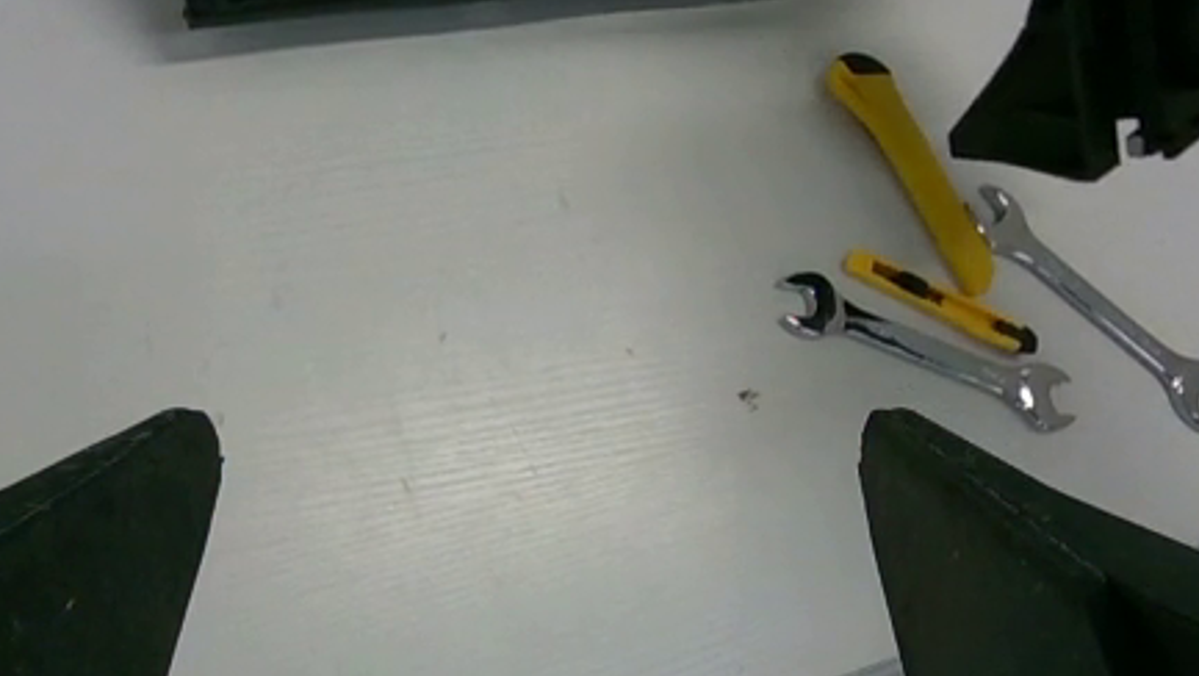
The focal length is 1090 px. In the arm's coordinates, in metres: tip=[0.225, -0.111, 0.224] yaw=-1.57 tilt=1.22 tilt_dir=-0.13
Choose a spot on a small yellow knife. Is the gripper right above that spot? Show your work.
Small yellow knife: at (934, 300)
Spot straight below the gripper: (319, 568)
Gap right in the picture ≈ 0.264 m
Gap up in the picture ≈ 0.124 m
Picture right, in the arm's axes = (cos(yaw), sin(yaw)) = (cos(-1.57), sin(-1.57)) = (0.001, -1.000)
Picture up, in the arm's axes = (-sin(yaw), cos(yaw)) = (1.000, 0.001)
Move = gap right × picture right + gap up × picture up = 0.264 × (0.001, -1.000) + 0.124 × (1.000, 0.001) = (0.124, -0.264) m
Target = tip + move = (0.225, -0.111) + (0.124, -0.264) = (0.349, -0.375) m
Length of the move = √(0.124² + (-0.264)²) = 0.292 m
Lined up (within 0.02 m)? 0.292 ≥ 0.02, so no
